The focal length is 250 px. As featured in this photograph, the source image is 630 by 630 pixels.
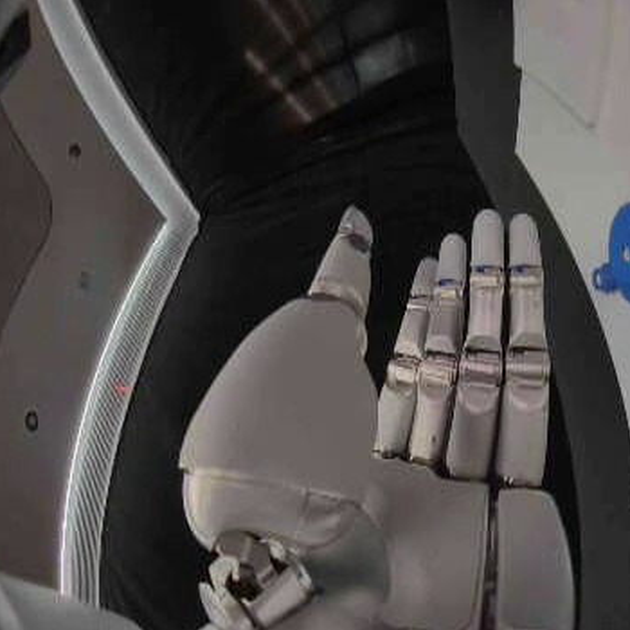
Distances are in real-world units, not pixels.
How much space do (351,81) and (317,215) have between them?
0.537 m

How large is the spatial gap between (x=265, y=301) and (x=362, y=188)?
23.95 inches

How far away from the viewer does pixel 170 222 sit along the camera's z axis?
5.872 ft

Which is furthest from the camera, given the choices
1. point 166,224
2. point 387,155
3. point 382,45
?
point 166,224

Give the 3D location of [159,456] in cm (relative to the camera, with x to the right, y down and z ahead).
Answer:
(-85.1, 58.7, 111.0)

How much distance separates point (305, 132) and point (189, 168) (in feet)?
3.222

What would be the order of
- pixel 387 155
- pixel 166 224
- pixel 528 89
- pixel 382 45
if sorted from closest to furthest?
pixel 528 89, pixel 382 45, pixel 387 155, pixel 166 224

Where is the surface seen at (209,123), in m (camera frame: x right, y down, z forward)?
(-0.681, -0.928, 1.292)

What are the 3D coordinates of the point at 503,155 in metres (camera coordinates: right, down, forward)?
(0.326, -0.235, 0.318)

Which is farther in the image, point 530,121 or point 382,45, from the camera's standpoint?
point 382,45

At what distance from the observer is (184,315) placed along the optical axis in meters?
1.466

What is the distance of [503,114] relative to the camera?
0.882ft

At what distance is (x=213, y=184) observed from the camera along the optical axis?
5.500 ft

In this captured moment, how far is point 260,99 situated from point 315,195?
1.731 feet

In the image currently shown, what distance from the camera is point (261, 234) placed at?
4.389 feet

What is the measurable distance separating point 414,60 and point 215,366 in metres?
1.390

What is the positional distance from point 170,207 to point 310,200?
1.320 m

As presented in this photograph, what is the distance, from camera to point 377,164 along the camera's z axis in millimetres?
1091

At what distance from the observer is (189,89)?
113.7 cm

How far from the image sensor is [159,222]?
5.763 feet

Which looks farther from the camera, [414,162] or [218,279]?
[218,279]

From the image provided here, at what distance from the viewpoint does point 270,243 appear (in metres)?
1.254

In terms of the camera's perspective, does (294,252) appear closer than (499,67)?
No
